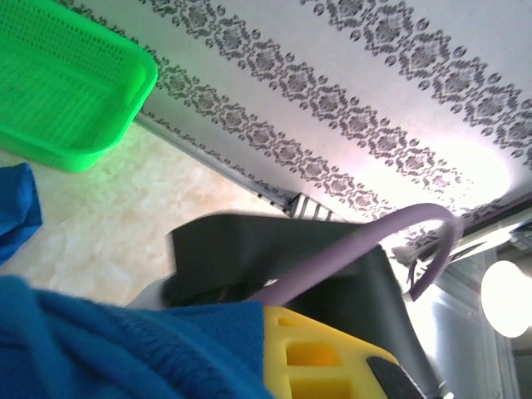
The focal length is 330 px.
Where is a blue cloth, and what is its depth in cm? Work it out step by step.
Location: (21, 219)
Opposite edges: (21, 164), (21, 245)
Apparent span = 245 - 164 = 81 px
True span ~ 11.1 cm
Depth = focal length * true span / apparent span = 330 * 11.1 / 81 = 45.2 cm
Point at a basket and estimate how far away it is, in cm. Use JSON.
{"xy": [76, 82], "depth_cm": 57.6}
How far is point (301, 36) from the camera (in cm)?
45.9
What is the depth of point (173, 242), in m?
0.118
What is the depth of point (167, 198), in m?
0.547
